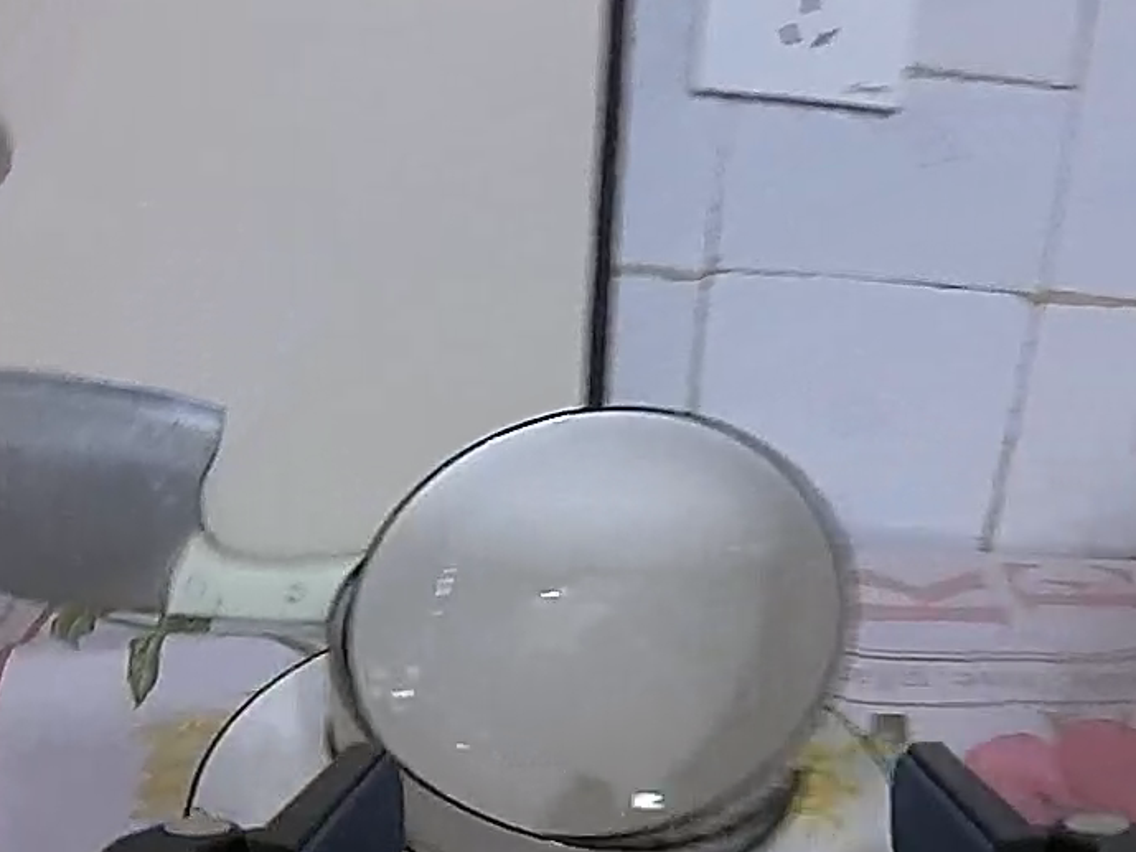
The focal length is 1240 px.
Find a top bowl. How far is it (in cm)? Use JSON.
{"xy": [599, 627], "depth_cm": 31.4}
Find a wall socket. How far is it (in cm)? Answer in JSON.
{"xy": [808, 9], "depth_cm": 47.0}
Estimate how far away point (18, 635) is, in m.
0.460
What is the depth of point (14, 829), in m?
0.370
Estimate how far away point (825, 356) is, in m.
0.551
